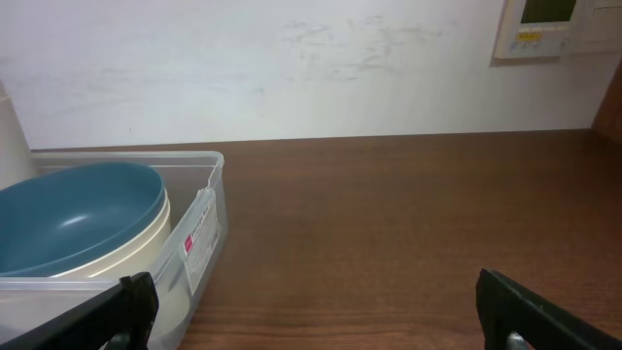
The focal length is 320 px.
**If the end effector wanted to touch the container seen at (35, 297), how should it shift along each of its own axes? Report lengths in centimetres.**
The gripper should go 17.1 centimetres left, 8.1 centimetres down and 7.3 centimetres forward.

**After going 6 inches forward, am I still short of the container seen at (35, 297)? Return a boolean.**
false

